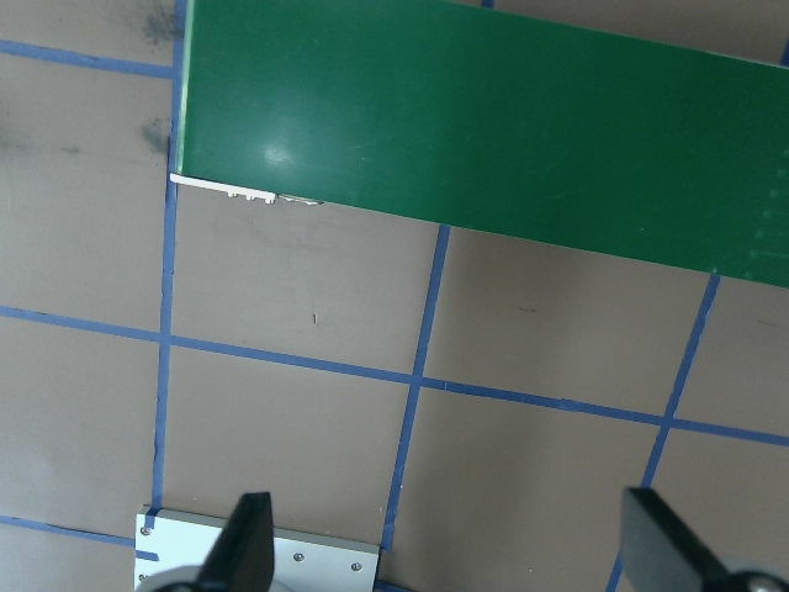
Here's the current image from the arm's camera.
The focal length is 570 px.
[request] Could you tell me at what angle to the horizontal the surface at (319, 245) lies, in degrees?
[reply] 0°
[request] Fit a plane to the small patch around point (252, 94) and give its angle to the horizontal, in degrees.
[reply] 2°
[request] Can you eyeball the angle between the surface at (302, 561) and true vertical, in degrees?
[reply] 89°
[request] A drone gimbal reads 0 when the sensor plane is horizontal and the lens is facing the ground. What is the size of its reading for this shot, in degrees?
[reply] 16°
